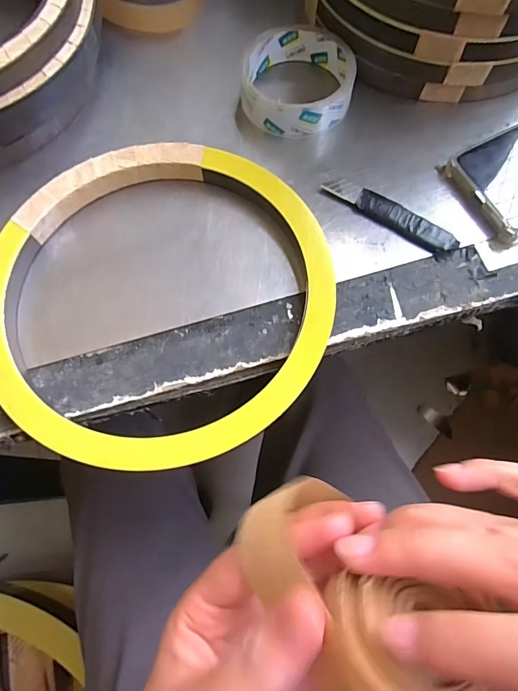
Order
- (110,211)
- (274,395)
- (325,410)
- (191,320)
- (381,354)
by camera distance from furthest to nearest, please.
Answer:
(381,354) > (325,410) > (110,211) > (191,320) > (274,395)

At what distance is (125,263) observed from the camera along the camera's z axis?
29.7 centimetres

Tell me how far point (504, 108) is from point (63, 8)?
338 millimetres

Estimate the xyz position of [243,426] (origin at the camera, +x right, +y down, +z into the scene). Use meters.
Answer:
(-0.009, 0.047, 0.232)

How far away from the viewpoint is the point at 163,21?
14.89 inches

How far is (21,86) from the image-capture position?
0.292 metres

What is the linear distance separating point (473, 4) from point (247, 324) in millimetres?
243

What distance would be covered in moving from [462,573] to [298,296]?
193mm

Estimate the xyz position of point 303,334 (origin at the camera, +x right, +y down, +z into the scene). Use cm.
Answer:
(2.8, -0.6, 25.0)

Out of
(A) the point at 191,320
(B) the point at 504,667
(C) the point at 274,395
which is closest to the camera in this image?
(B) the point at 504,667

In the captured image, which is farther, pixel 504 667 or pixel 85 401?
pixel 85 401

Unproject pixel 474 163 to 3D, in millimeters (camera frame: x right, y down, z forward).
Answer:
(155, -130, 294)

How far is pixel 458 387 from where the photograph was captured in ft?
3.329

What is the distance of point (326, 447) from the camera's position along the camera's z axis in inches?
17.45

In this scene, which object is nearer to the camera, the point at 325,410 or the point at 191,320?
the point at 191,320

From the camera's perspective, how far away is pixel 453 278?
280mm

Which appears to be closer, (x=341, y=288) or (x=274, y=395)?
(x=274, y=395)

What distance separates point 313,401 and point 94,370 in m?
0.274

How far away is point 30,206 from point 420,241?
10.62 inches

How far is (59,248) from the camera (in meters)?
0.299

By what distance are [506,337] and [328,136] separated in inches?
35.55

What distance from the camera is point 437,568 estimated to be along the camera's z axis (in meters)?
0.119

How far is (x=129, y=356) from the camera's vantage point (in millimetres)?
267
